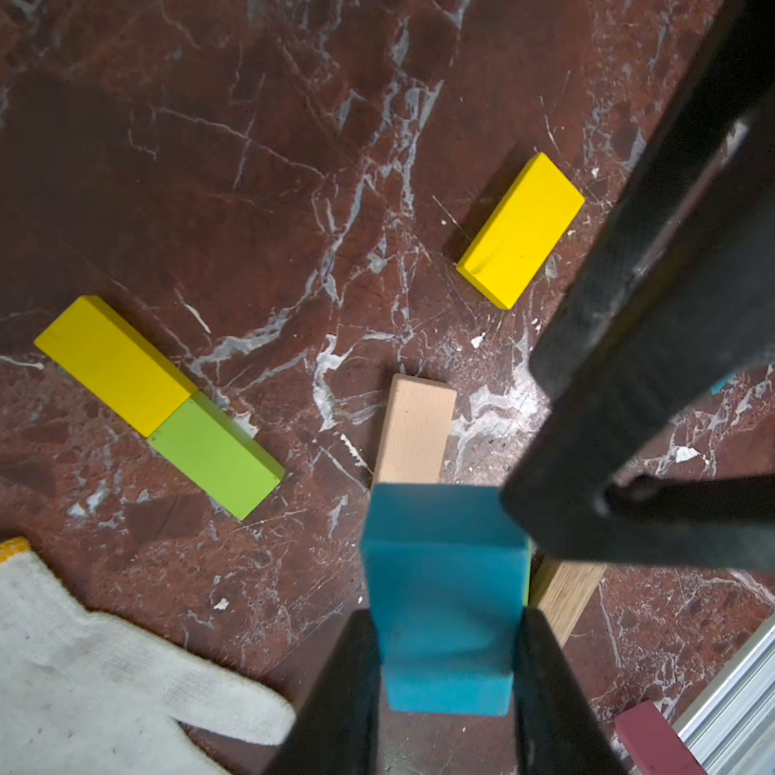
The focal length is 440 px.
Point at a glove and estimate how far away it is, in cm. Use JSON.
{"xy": [22, 684], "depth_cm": 18.4}
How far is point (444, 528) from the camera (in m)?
0.075
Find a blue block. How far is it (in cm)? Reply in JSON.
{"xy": [444, 547], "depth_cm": 7.3}
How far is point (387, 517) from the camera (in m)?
0.078
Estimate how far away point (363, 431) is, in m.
0.211
